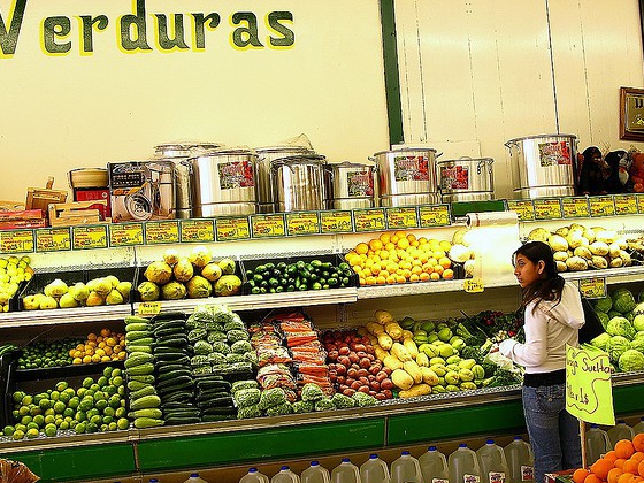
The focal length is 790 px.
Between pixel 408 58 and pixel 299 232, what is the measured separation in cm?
226

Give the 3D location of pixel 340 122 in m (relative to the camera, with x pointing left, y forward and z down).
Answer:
(-0.16, 6.62, -1.00)

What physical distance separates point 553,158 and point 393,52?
5.57 ft

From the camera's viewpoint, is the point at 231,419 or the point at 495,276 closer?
the point at 231,419

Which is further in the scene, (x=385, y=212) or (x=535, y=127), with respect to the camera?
(x=535, y=127)

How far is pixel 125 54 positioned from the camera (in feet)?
20.8

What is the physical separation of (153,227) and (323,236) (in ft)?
4.10

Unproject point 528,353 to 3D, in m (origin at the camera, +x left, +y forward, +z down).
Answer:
(-1.22, 4.65, 0.66)

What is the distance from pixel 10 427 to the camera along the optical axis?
453 centimetres

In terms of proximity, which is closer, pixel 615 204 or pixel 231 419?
pixel 231 419

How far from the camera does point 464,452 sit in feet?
15.9

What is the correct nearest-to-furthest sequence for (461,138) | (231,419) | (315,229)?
(231,419) < (315,229) < (461,138)

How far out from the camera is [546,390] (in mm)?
4661

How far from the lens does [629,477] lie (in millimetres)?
3153

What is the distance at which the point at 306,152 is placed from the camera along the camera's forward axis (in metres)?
5.94

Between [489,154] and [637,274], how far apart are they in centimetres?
169

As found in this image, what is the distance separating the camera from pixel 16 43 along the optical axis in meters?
6.19

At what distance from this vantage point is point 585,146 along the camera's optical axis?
711cm

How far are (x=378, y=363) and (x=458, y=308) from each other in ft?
5.01

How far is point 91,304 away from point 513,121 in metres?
4.00

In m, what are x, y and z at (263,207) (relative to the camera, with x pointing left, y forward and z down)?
(0.43, 5.82, -0.25)

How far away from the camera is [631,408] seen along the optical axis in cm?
510

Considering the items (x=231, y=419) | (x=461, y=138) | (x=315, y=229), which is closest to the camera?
(x=231, y=419)
